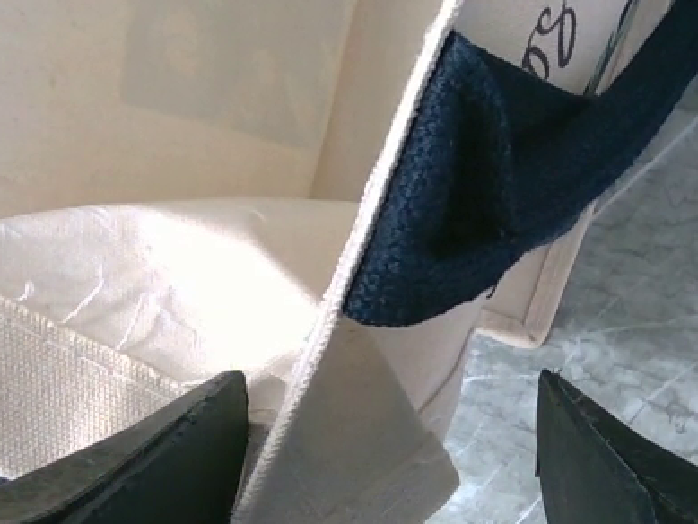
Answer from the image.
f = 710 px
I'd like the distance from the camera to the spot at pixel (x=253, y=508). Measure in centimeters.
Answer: 10.4cm
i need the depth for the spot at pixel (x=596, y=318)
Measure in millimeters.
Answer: 297mm
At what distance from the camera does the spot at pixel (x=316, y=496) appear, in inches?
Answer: 4.5in
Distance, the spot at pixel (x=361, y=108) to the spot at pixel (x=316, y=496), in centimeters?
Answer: 24.6cm
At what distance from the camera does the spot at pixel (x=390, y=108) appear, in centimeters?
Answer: 32.9cm
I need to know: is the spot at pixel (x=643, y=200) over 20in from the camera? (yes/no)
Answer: no
